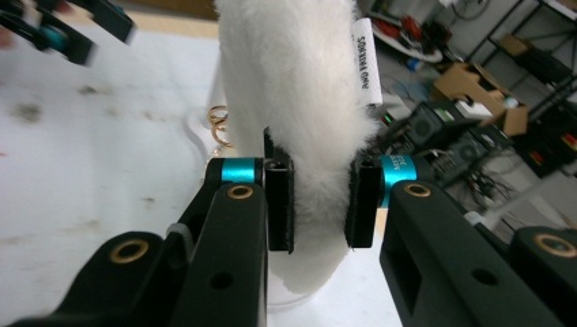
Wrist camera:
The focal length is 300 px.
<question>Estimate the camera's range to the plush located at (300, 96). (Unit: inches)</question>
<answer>3.9 inches</answer>
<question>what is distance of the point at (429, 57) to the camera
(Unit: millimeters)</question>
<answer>2473 millimeters</answer>
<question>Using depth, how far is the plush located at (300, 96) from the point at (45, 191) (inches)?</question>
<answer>10.8 inches</answer>
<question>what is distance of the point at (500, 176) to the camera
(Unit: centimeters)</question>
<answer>187.5 centimeters</answer>
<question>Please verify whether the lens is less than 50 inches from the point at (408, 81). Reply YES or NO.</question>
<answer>NO</answer>
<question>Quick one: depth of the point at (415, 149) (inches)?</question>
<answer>57.1 inches</answer>
